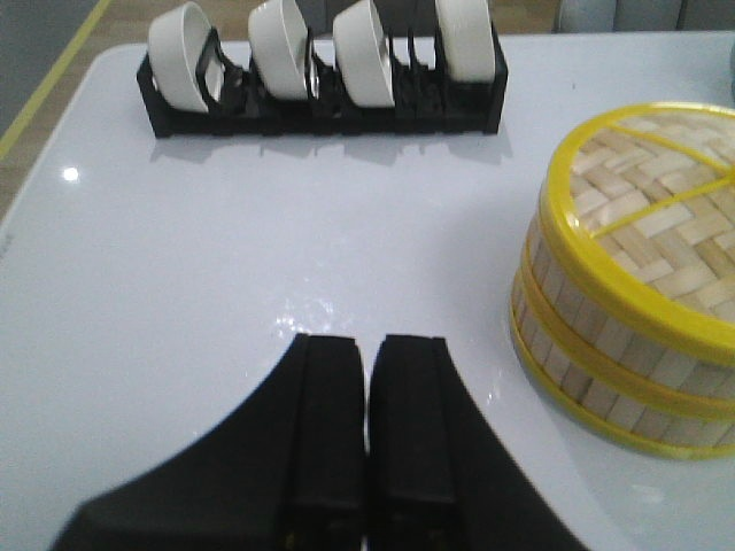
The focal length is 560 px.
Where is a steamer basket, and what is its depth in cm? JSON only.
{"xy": [624, 297], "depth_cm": 32.4}
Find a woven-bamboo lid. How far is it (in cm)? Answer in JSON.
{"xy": [636, 203], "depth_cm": 35.3}
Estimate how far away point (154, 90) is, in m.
0.632
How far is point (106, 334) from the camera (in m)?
0.473
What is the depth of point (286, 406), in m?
0.088
